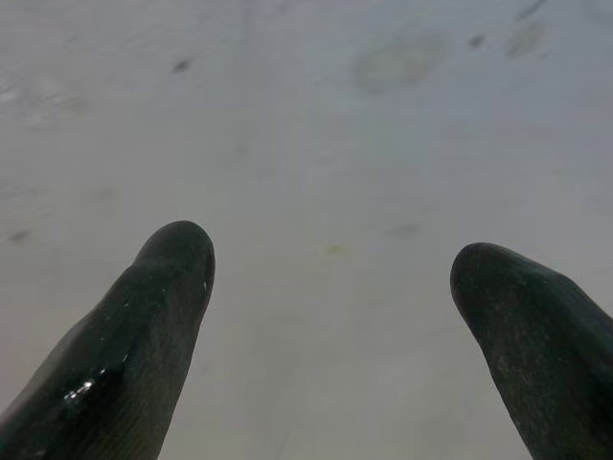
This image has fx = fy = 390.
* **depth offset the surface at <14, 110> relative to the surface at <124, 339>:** 25.2 centimetres
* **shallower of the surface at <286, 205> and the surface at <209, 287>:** The surface at <209, 287>
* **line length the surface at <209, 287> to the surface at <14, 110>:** 32.3 centimetres
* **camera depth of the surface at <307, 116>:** 33.1 centimetres
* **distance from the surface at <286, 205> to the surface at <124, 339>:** 31.9 centimetres
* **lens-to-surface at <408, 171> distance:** 36.6 centimetres
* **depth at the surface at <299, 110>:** 32.8 centimetres
